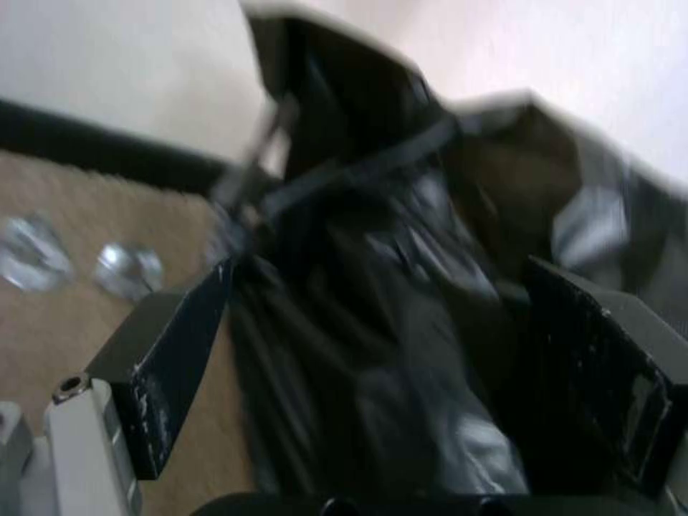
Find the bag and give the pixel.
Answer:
[373,300]

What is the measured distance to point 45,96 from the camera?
312 millimetres

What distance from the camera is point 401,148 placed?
16.9 centimetres

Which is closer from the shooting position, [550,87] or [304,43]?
[304,43]

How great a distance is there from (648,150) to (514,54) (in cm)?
33.5

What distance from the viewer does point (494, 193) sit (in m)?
0.157

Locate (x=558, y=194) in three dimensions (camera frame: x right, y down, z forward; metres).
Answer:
(0.092, -0.020, 0.150)

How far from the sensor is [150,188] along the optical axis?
1.310 feet

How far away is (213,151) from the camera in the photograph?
0.391m

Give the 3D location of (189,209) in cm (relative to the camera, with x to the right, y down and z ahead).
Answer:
(-18.4, -4.2, 41.5)

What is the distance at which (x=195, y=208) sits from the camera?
418 mm

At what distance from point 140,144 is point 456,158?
0.336 meters

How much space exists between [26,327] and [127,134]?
0.159m

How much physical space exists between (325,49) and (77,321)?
0.308 metres

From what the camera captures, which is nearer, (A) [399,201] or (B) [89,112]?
(A) [399,201]

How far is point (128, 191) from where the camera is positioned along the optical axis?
15.19 inches

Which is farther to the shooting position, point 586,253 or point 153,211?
point 153,211

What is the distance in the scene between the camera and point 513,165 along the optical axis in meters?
0.160
